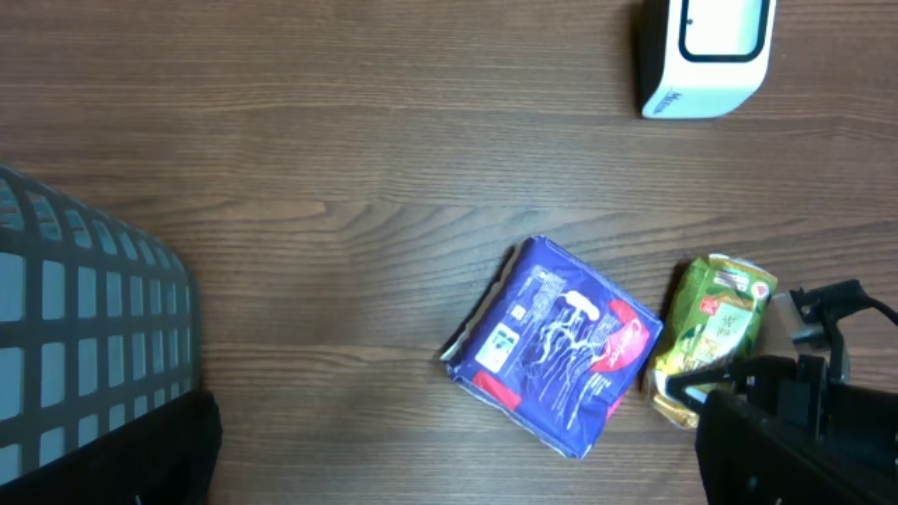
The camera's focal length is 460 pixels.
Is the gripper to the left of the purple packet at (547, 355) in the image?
yep

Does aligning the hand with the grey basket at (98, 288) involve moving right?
nope

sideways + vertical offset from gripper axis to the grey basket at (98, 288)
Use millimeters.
180 mm left / 45 mm down

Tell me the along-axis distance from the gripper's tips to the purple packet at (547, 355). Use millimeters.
~199 mm

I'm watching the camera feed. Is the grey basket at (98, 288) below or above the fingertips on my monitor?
above

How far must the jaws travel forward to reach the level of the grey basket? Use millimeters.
~128 mm

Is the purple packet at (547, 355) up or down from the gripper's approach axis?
down

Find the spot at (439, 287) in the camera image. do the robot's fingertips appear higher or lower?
lower

